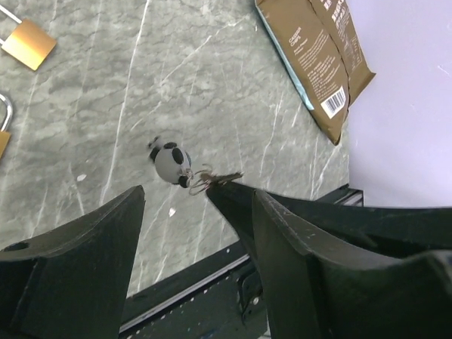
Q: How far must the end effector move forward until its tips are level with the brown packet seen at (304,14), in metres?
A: 0.341 metres
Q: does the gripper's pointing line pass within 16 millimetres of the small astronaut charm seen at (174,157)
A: no
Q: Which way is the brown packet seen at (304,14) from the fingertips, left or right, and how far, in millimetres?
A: right: 136 millimetres
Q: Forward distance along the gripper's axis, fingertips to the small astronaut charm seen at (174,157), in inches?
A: 1.8 inches
